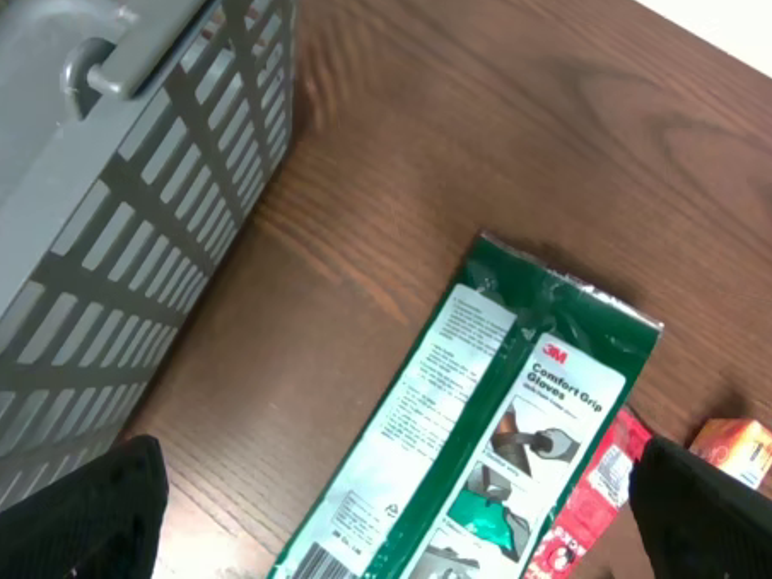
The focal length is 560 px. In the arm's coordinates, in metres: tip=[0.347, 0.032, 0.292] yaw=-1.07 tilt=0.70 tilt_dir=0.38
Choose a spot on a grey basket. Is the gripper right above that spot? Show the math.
Grey basket: at (93, 219)
Spot straight below the gripper: (346, 423)
Offset right in the image ≈ -0.094 m
Offset up in the image ≈ 0.072 m
Image right, in the arm's axes = (cos(yaw), sin(yaw)) = (cos(-1.07), sin(-1.07)) = (0.480, -0.877)
Image up, in the arm's axes = (-sin(yaw), cos(yaw)) = (0.877, 0.480)
Move = offset right × image right + offset up × image up = -0.094 × (0.480, -0.877) + 0.072 × (0.877, 0.480) = (0.018, 0.117) m
New position = tip + move = (0.347, 0.032) + (0.018, 0.117) = (0.365, 0.149) m
Distance to move = √(0.018² + 0.117²) = 0.118 m
Lined up (within 0.02 m)? 0.118 ≥ 0.02, so no
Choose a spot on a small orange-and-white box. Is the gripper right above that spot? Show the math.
Small orange-and-white box: at (738, 444)
Spot straight below the gripper: (346, 423)
Offset right in the image ≈ 0.250 m
Offset up in the image ≈ -0.010 m
Image right, in the arm's axes = (cos(yaw), sin(yaw)) = (cos(-1.07), sin(-1.07)) = (0.480, -0.877)
Image up, in the arm's axes = (-sin(yaw), cos(yaw)) = (0.877, 0.480)
Move = offset right × image right + offset up × image up = 0.250 × (0.480, -0.877) + (-0.010) × (0.877, 0.480) = (0.111, -0.224) m
New position = tip + move = (0.347, 0.032) + (0.111, -0.224) = (0.458, -0.192) m
Distance to move = √(0.111² + (-0.224)²) = 0.250 m
Lined up (within 0.02 m)? 0.250 ≥ 0.02, so no
